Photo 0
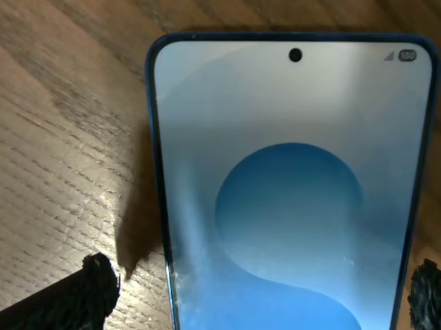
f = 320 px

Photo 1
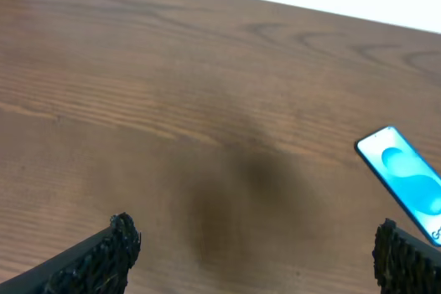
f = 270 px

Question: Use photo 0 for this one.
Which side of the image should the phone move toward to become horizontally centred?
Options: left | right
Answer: left

